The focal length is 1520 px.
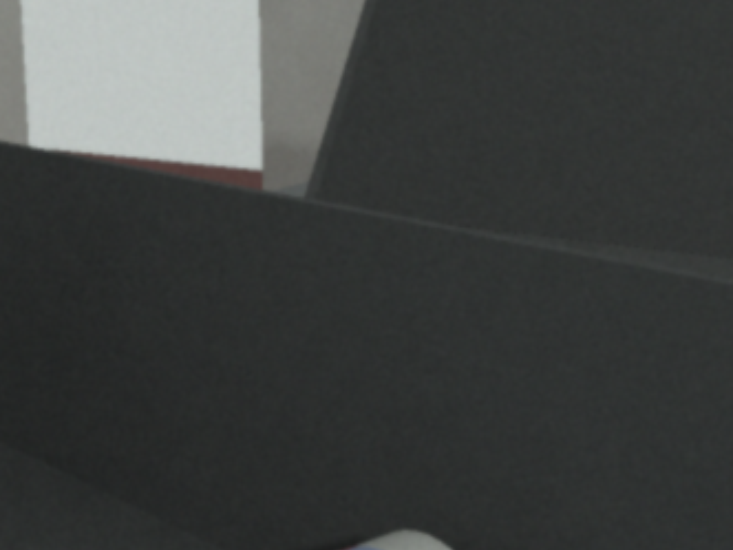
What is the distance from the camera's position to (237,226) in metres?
0.445

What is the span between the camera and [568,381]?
14.33 inches

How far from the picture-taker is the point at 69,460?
0.539 metres

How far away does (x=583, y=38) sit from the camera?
2.893ft
